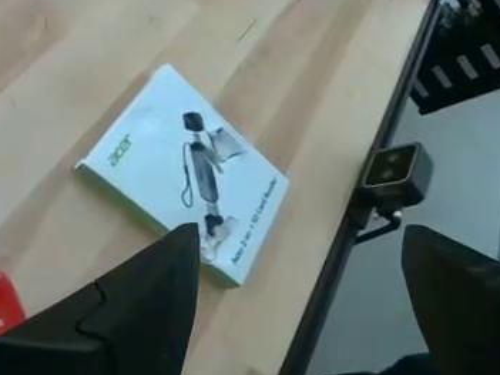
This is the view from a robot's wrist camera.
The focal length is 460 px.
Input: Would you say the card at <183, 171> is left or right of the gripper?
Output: Left.
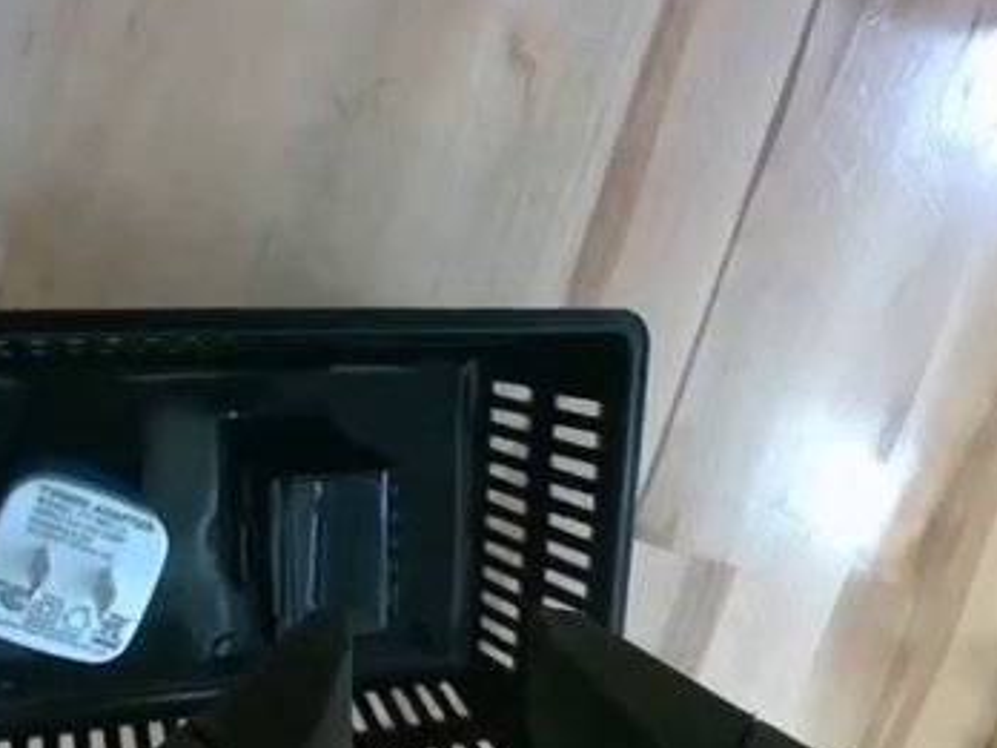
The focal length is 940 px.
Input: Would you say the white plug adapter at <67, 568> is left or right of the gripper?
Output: Left.
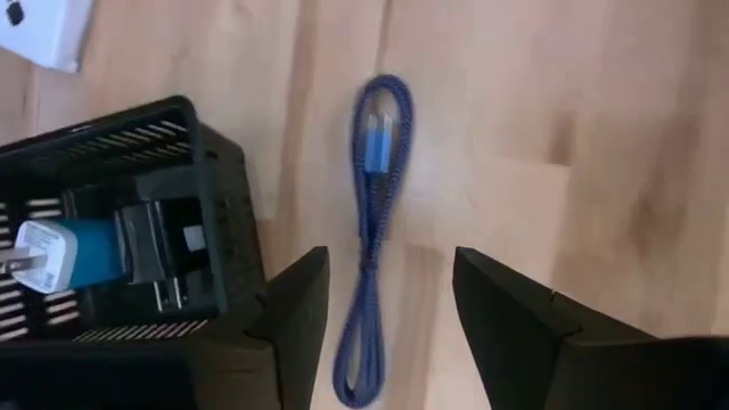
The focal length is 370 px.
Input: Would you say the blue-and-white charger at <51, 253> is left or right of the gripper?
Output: Left.
